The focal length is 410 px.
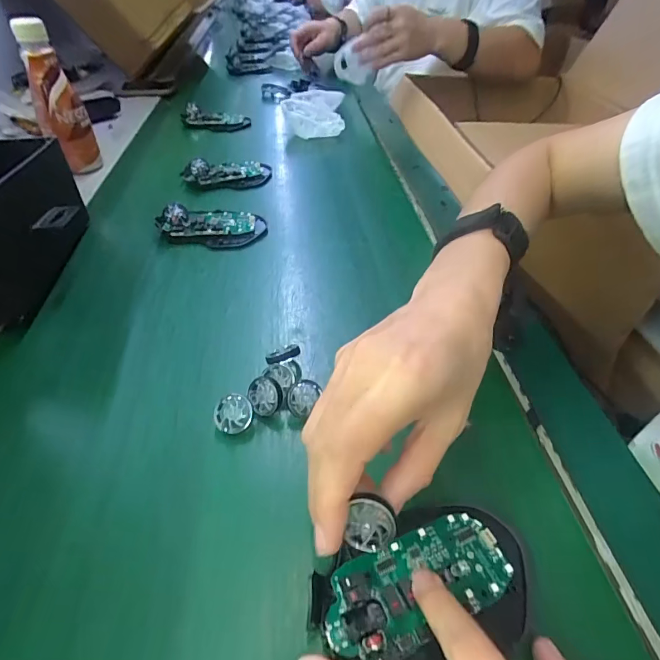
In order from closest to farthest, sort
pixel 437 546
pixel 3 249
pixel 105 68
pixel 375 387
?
pixel 375 387 → pixel 437 546 → pixel 3 249 → pixel 105 68

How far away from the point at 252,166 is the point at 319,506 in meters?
0.524

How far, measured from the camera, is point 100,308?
38.9 centimetres

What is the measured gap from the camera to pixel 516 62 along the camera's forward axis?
0.923 metres

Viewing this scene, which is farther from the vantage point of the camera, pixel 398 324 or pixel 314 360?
pixel 314 360

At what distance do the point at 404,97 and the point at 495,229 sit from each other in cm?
75.6

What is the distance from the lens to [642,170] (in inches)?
10.26

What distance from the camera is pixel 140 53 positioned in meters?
0.972

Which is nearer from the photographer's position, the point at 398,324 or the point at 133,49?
the point at 398,324

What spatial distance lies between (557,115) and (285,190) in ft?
2.697

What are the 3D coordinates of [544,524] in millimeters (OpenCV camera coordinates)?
(162, 147, 313)

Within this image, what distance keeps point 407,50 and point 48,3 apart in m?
0.894

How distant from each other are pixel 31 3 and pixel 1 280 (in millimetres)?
1112

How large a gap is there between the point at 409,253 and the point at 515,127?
1.410 feet

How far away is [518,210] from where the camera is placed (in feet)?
1.123

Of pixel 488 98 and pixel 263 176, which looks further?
pixel 488 98

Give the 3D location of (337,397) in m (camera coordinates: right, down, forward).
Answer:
(0.003, 0.030, 0.181)

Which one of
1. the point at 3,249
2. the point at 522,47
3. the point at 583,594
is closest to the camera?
the point at 583,594

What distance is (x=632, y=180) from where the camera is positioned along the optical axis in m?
0.267

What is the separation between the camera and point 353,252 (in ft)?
1.445

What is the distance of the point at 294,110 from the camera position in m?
0.730

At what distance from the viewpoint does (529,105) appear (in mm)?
967

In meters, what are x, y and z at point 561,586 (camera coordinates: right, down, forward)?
(0.163, 0.180, 0.291)
